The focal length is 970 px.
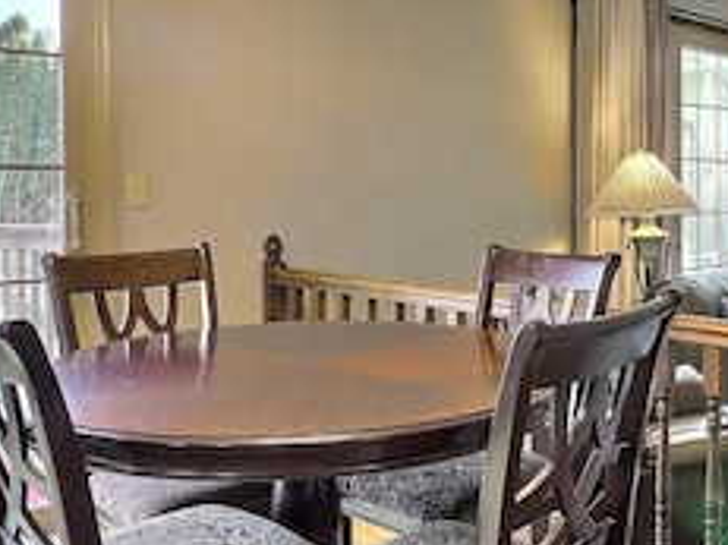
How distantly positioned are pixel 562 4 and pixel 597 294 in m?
2.76

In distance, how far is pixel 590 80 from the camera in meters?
4.76

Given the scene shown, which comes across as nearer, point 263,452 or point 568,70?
point 263,452

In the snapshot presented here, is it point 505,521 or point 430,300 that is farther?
point 430,300

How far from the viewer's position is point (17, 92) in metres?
3.30

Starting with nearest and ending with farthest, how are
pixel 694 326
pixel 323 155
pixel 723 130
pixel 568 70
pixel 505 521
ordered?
pixel 505 521 → pixel 694 326 → pixel 323 155 → pixel 568 70 → pixel 723 130

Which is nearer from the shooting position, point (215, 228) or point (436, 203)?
point (215, 228)

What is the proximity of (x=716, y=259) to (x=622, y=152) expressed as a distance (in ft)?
4.95

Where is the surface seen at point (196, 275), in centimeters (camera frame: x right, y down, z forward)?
(-46, 0, 290)

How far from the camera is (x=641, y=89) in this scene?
4966mm

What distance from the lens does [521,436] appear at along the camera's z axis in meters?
1.33

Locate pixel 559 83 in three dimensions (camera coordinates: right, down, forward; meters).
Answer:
(0.99, -0.95, 4.71)

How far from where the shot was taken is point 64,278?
263cm

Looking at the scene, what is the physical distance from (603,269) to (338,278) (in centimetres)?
120

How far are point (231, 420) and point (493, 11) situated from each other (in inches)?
127

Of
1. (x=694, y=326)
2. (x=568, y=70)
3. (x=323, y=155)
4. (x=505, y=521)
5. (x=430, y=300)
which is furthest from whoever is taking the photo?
(x=568, y=70)

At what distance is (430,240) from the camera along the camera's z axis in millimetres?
4279

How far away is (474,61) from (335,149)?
2.90 ft

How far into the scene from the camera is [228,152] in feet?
11.9

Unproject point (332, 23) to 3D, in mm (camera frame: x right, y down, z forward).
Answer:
(-107, -991, 3860)

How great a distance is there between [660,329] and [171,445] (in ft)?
2.52

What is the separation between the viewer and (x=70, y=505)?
1505mm

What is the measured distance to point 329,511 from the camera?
220 cm
